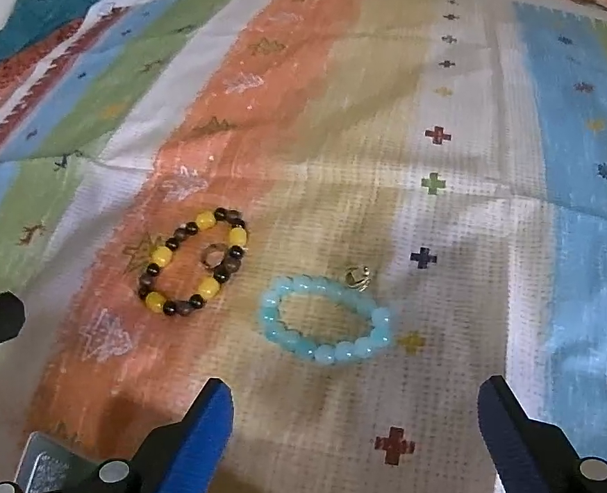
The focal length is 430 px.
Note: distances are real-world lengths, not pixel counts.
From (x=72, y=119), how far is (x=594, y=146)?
1.728ft

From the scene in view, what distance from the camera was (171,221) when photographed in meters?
0.31

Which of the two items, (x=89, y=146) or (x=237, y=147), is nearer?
(x=237, y=147)

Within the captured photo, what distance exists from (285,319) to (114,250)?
0.15m

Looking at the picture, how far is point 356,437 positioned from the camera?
201 mm

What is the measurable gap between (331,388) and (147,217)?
0.19 meters

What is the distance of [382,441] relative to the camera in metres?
0.20

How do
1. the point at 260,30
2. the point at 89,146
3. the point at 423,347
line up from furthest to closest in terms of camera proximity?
the point at 260,30 → the point at 89,146 → the point at 423,347

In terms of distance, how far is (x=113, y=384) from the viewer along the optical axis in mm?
237

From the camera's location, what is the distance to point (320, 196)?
0.971 feet

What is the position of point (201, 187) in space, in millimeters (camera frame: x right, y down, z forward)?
(-80, -46, 325)

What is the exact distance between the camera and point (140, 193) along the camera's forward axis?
332 millimetres

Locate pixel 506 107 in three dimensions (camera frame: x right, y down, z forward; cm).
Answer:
(16.9, -12.3, 32.2)

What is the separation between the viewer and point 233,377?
232 mm

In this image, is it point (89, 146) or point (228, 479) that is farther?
point (89, 146)

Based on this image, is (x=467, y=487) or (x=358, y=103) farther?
(x=358, y=103)

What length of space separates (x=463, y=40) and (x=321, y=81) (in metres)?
0.17

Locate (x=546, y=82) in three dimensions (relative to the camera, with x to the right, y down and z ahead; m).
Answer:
(0.227, -0.164, 0.341)

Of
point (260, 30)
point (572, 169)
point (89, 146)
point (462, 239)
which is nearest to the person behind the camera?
point (462, 239)

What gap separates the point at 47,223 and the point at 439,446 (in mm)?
349

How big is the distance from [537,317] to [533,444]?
16.3cm

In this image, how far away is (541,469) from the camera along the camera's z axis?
0.222ft

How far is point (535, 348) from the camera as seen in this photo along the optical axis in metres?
0.21
